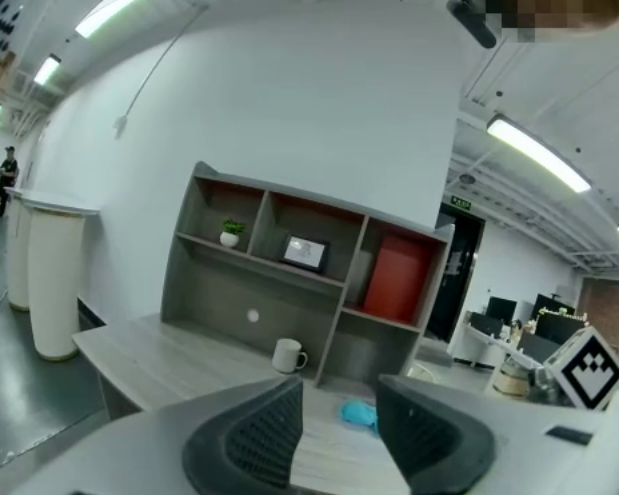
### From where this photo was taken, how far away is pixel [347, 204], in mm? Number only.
680

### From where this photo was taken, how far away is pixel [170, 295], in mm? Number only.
701

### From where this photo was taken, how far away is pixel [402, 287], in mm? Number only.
603

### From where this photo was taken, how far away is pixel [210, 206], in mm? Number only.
809

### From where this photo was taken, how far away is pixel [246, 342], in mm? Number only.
735

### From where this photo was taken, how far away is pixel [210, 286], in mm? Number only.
780

